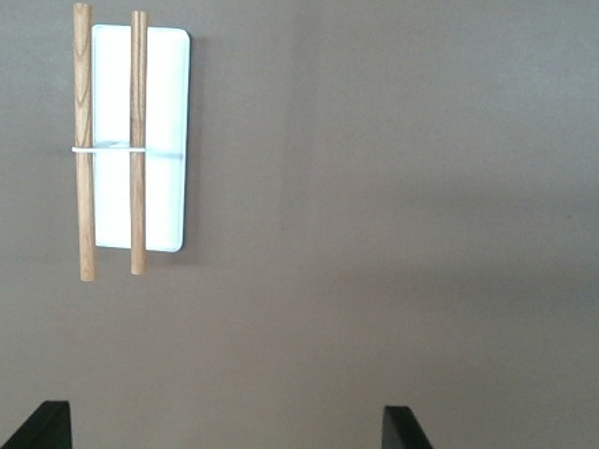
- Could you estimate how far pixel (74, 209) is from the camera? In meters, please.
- Approx. 0.589 meters.
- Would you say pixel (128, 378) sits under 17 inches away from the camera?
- No.
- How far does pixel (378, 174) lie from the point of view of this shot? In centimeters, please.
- Approx. 58.6 centimeters.
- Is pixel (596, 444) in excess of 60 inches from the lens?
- No.
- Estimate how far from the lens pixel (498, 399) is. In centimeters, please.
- Approx. 64.1 centimeters.
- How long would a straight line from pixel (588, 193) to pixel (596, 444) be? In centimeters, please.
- Approx. 30.8 centimeters.
